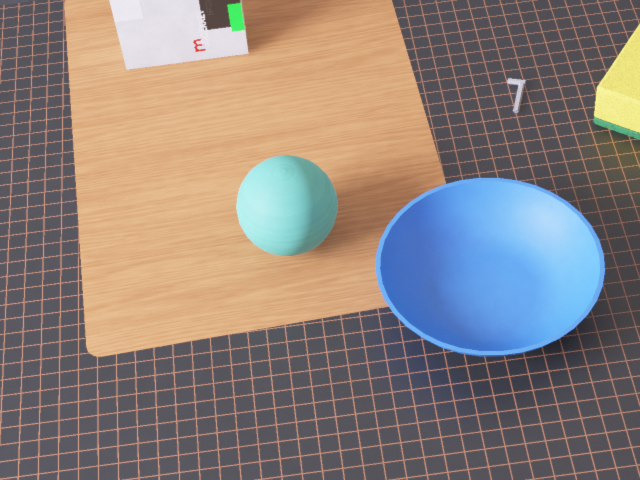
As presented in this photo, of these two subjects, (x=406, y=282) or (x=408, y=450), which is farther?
(x=406, y=282)

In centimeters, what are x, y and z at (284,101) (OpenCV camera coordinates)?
(-2.7, -10.5, 107.2)

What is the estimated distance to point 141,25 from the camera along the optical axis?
1.074 meters

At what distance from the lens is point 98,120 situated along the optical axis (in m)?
1.074

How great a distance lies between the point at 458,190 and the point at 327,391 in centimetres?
16.9

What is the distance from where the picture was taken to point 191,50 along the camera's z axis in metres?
1.099

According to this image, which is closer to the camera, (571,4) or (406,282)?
(406,282)

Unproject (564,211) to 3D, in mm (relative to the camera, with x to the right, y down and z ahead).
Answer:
(163, -19, 941)

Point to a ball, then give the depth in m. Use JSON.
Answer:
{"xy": [287, 205], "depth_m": 0.924}

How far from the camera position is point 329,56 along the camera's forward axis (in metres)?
1.100

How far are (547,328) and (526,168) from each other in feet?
0.495

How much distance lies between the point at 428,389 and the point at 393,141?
0.719 feet

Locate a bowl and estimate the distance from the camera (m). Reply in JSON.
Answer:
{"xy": [490, 266], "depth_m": 0.950}

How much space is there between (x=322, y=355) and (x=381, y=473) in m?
0.097

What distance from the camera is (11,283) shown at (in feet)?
3.208

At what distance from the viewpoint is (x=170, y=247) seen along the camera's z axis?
3.239 feet

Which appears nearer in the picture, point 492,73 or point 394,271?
point 394,271

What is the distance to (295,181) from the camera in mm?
928

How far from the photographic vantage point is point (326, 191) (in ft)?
3.078
